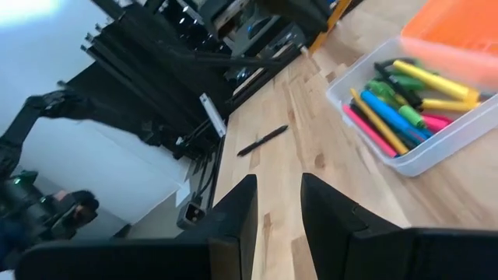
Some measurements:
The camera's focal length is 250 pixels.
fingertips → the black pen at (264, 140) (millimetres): 423
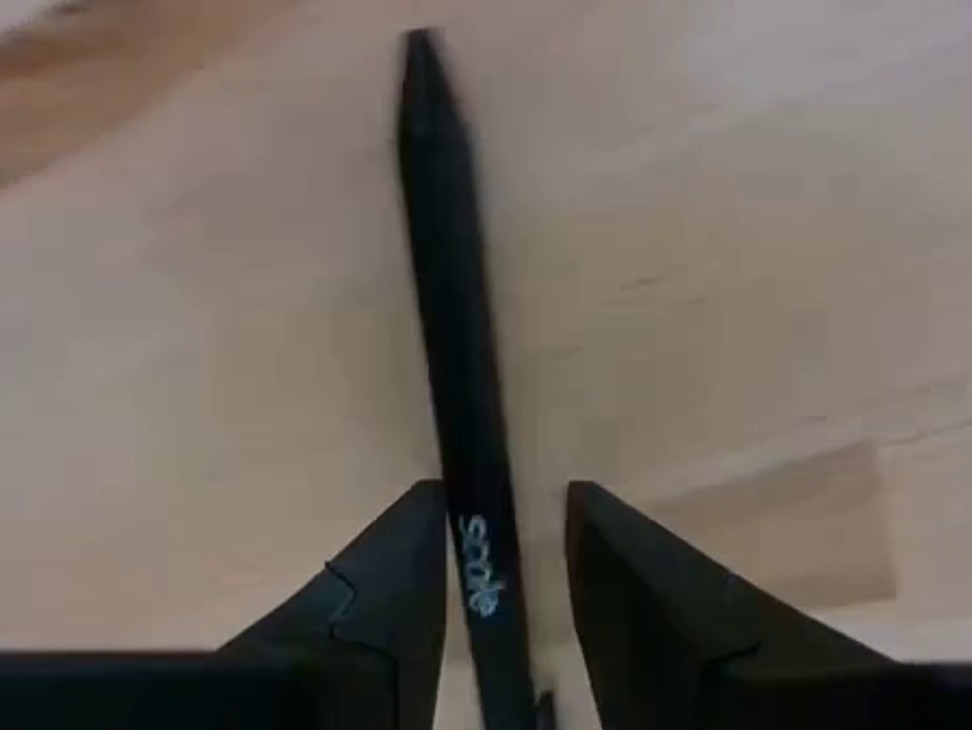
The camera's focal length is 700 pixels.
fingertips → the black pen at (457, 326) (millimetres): 32
